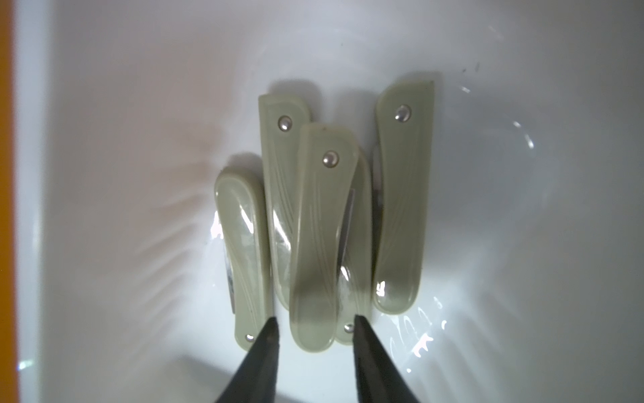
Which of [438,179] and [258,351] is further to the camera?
[438,179]

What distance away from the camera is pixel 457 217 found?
10.6 cm

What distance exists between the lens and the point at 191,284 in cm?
12.7

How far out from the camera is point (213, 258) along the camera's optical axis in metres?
0.12

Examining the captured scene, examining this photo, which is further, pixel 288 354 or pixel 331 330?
pixel 288 354

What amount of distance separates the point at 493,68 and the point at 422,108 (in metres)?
0.03

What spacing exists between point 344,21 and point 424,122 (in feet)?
0.15

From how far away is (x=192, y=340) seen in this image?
14.0cm

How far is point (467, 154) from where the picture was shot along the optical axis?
0.320 ft

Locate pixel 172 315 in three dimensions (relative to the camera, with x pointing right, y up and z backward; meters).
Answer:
(-0.085, -0.063, -0.132)

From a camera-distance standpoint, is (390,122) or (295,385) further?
(295,385)

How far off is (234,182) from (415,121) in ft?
0.26

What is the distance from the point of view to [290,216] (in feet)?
0.33

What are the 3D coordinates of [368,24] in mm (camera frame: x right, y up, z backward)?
(19, 59, -82)

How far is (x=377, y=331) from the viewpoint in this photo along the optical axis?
0.423ft

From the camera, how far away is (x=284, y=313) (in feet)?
0.42

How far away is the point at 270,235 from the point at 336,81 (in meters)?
0.07

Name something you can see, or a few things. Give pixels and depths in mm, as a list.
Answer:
- green fruit knives (324,227): 95 mm
